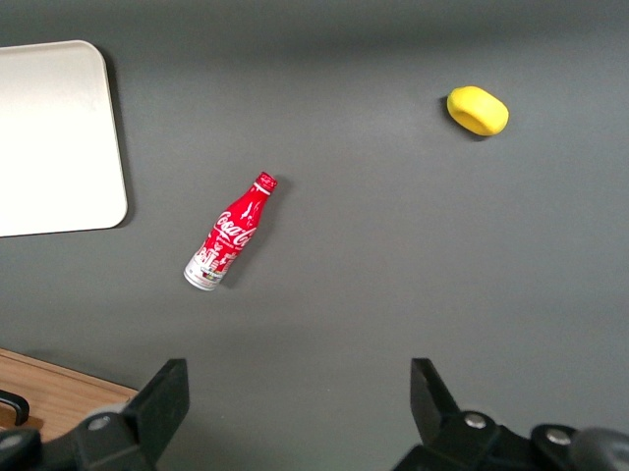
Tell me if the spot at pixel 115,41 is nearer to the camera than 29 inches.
Yes

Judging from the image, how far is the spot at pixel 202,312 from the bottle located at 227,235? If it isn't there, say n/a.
6 inches

